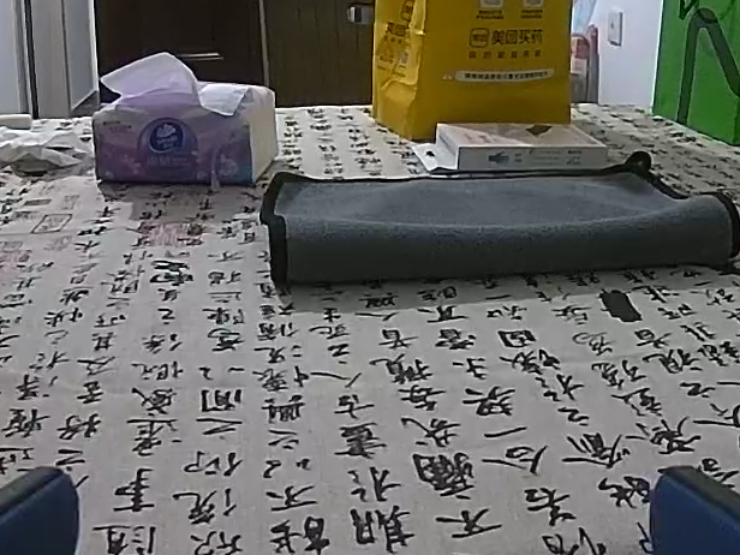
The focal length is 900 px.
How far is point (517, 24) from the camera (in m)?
0.812
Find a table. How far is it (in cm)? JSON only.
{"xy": [252, 416], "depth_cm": 37.1}
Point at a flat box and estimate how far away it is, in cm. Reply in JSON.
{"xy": [523, 148], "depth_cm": 72.9}
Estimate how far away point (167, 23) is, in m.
4.764
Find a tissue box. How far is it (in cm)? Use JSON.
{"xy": [186, 139], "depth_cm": 68.8}
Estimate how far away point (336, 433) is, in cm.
36.0
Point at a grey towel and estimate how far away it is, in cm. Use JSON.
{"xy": [499, 230], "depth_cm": 51.3}
